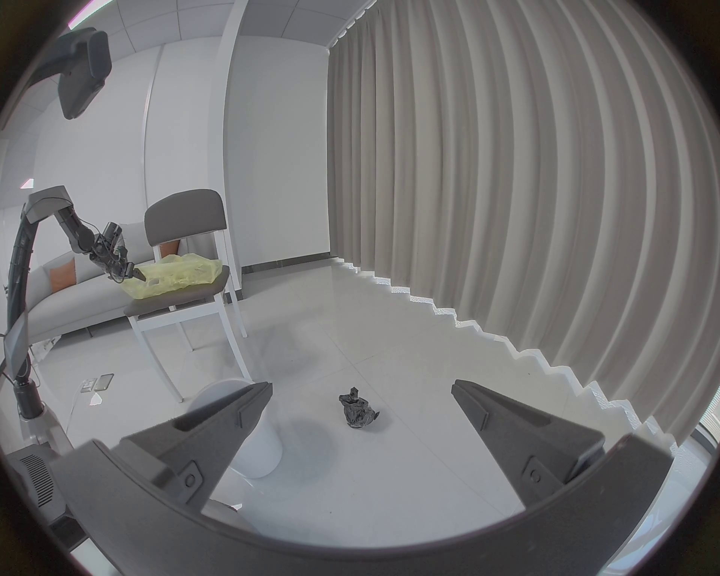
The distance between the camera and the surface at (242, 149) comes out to five feet.
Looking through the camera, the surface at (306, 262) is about eight feet away.
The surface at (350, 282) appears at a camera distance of six feet.
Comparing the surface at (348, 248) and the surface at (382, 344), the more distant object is the surface at (348, 248).
